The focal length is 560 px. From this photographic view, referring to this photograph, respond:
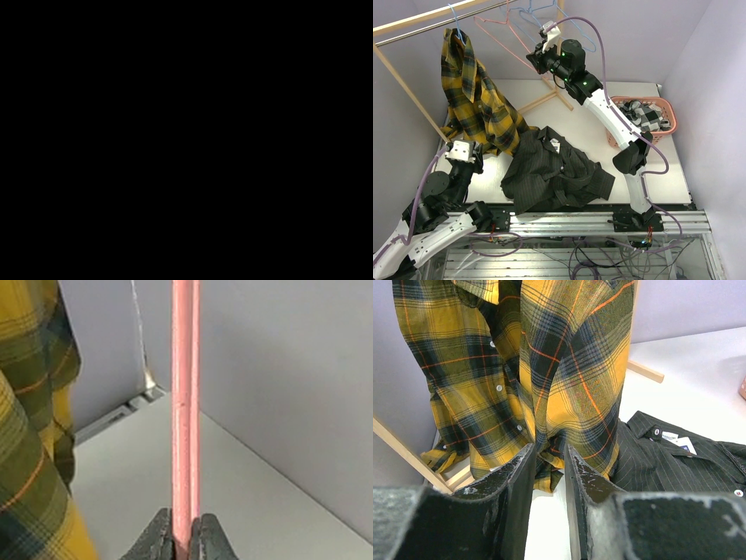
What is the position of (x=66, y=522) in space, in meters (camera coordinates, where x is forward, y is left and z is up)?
(0.361, 0.078, -0.067)

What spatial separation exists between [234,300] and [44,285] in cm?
24.2

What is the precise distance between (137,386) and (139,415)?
76mm

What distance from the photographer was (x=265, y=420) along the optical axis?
656 mm

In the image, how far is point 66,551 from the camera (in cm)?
36.0

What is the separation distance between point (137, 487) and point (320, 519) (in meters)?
0.224

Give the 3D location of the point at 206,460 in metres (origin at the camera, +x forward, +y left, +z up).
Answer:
(0.708, -0.026, -0.053)

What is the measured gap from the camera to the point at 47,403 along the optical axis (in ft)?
1.352

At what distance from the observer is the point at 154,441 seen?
0.738m

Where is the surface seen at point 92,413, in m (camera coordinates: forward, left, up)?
(0.799, 0.133, 0.009)

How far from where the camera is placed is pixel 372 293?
0.441 metres

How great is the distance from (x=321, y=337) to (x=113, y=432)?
342 millimetres

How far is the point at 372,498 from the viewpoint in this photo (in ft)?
1.871

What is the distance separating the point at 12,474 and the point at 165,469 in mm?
387

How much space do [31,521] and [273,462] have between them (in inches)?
15.96

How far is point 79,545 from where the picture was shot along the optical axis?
0.371 m

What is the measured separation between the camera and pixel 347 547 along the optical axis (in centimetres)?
60.7

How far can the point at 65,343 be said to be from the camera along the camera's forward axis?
475 mm

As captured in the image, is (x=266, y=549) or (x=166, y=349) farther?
(x=166, y=349)
